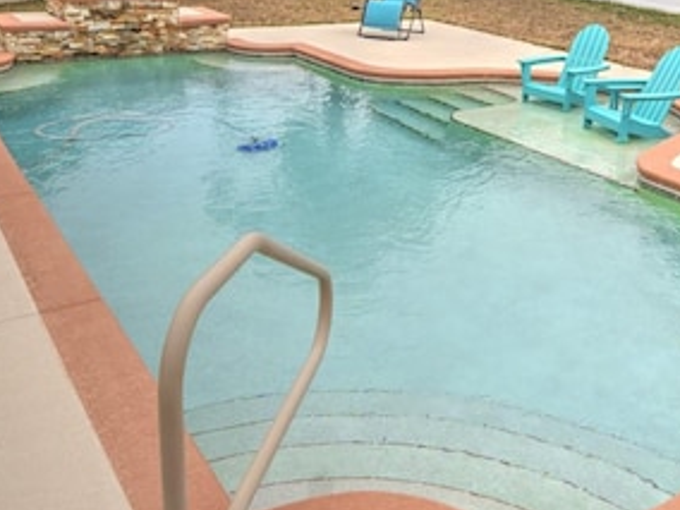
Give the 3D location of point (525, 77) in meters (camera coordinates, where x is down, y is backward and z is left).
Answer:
(-1.92, -7.88, -2.01)

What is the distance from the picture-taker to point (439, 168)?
20.7ft

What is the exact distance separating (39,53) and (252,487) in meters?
9.15

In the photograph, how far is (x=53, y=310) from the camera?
3618 millimetres

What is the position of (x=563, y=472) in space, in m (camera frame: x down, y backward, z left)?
(0.85, -3.03, -0.89)

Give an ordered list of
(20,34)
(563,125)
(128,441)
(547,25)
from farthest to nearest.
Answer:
(547,25)
(20,34)
(563,125)
(128,441)

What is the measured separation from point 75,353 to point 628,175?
173 inches

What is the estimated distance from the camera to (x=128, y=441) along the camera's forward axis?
2729 millimetres

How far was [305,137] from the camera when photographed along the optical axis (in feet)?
23.6

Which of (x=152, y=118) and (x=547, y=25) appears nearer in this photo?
(x=152, y=118)

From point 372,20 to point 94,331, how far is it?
8482 mm

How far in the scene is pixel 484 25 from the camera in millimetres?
11957

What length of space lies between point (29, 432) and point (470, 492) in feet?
5.11

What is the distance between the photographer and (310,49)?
10.1m

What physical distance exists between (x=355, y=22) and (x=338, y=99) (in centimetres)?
457

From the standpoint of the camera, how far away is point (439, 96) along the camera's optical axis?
27.2 feet

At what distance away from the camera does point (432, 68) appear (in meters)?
8.88

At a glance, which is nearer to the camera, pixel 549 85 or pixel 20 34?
pixel 549 85

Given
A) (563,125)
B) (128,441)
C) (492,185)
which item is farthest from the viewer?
(563,125)

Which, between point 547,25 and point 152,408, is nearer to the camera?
point 152,408

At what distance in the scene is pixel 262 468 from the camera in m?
1.96

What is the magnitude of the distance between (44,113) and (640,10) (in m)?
10.1

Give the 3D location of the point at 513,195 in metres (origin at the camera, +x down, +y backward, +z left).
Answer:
(-0.47, -5.70, -1.34)
